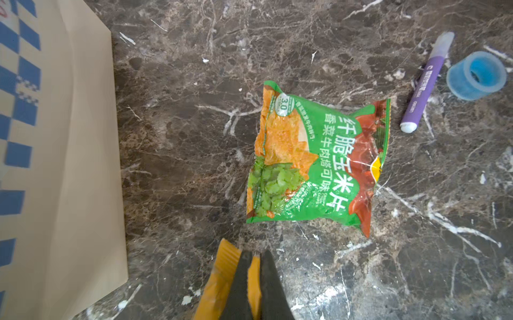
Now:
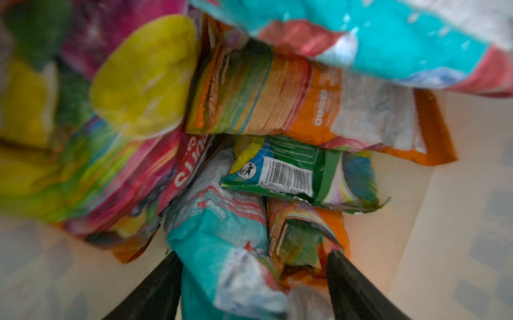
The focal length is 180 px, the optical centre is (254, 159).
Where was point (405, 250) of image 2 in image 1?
[66, 162]
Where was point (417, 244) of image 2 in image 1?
[61, 150]
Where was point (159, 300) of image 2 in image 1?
on the gripper
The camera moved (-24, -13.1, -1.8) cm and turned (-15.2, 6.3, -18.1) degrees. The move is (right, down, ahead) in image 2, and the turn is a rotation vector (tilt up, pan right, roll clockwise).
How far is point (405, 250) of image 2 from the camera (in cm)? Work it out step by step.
Same point in image 1: (66, 162)
Lens distortion: small, but non-square pixels can throw off triangulation
Depth by eye ≈ 12.3 cm
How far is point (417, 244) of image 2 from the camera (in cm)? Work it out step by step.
Same point in image 1: (61, 150)
Lens distortion: small
With the camera's turn undone = (61, 150) rotated by (15.2, -6.3, 18.1) degrees = (12, 14)
Parallax in x = 12 - 417 = -405 px
Pixels from centre = 12 - 254 = -242 px
Depth = (focal length * move right - pixels from centre * move ahead) / parallax = (180 * (-24) - (-242) * (-1.8)) / (-405) = (-4320 - 435.6) / (-405) = -4755.6 / (-405) = 11.7 cm
